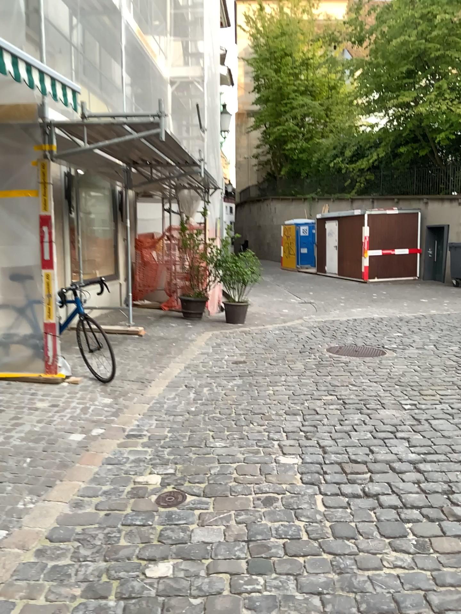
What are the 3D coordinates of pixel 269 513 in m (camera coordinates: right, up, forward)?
(0.20, -1.09, 2.67)

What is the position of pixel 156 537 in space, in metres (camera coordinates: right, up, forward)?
(-0.36, -1.12, 2.46)

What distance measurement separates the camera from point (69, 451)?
3.39 metres

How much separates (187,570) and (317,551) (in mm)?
594

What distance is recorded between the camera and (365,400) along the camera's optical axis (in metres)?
4.44

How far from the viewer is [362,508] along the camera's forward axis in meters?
2.70

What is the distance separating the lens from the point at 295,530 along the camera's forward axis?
2514 mm

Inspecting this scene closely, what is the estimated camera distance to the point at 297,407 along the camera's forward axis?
168 inches

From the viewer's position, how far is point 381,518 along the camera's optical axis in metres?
2.60

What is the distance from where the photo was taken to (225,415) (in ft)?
13.5

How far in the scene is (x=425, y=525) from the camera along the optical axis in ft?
8.28

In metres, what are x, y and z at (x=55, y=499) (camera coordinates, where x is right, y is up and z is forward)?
(-0.97, -1.07, 2.82)

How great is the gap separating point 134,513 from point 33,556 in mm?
527

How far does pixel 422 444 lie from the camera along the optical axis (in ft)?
11.4

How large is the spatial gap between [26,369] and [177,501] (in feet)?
9.02
